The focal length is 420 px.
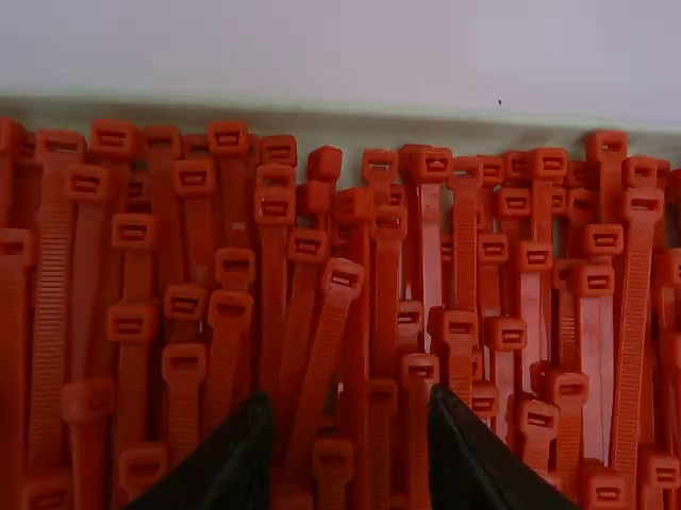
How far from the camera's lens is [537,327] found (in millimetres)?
110

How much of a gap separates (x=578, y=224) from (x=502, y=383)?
49 millimetres

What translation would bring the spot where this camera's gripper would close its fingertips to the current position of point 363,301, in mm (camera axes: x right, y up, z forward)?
(3, 24, 5)

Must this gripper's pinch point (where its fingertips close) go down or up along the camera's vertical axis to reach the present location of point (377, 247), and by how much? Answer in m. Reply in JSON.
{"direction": "up", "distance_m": 0.037}

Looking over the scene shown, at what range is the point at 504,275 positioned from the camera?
0.111 meters

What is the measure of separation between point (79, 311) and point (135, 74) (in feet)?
0.204

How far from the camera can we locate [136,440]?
89 millimetres

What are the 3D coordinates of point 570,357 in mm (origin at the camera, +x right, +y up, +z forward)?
(59, -26, 110)

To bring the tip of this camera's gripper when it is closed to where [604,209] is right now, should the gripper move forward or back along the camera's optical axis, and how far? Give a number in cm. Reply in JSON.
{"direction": "forward", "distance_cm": 1.9}

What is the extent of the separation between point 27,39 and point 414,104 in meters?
0.102

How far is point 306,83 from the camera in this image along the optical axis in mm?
116

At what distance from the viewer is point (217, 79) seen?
11.1cm

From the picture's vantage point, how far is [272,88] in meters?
0.113

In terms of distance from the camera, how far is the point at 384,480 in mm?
98

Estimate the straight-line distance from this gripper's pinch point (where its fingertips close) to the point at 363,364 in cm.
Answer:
1.0

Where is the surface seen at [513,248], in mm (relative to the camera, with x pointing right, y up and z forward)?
(44, 3, 112)

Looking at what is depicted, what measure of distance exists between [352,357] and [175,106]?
0.074 metres

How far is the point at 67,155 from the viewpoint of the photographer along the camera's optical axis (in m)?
0.094

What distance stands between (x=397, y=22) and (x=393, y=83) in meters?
0.020

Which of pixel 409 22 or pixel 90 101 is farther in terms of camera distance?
pixel 409 22

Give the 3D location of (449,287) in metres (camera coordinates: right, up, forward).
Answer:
(0.026, -0.007, 0.110)

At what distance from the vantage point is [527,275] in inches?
4.34

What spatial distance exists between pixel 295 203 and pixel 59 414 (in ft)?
0.226

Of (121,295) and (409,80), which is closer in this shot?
(121,295)
